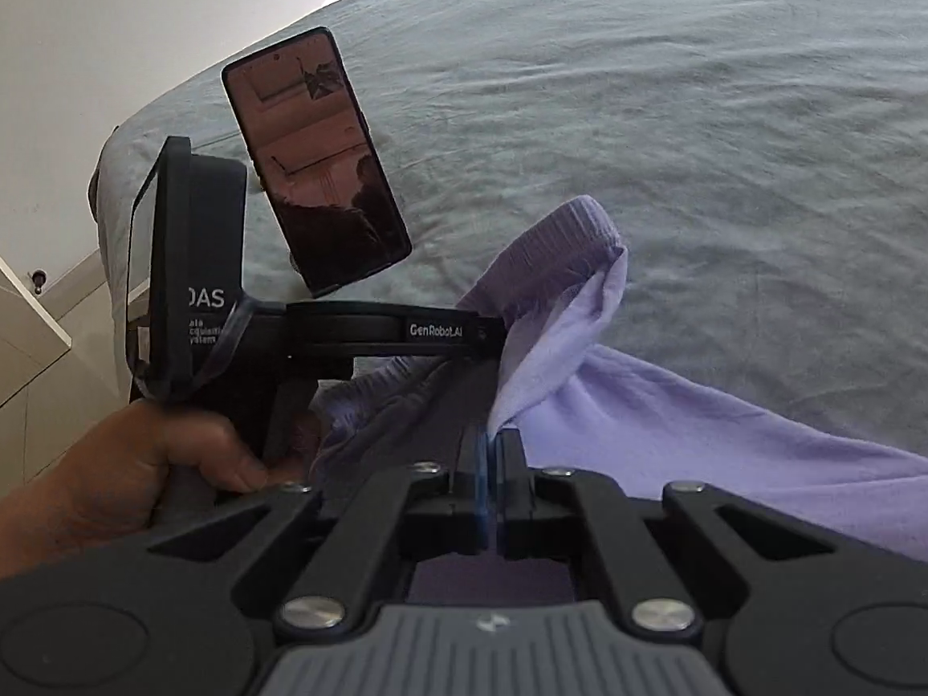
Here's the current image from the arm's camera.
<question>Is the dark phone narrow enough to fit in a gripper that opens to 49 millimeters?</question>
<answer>no</answer>
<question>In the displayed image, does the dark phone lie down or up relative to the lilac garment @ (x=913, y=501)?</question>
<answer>up</answer>
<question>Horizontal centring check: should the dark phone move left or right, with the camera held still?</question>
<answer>right</answer>
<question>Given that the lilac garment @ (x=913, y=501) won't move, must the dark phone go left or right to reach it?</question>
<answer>right</answer>
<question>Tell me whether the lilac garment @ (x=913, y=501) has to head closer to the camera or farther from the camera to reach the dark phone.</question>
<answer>farther</answer>
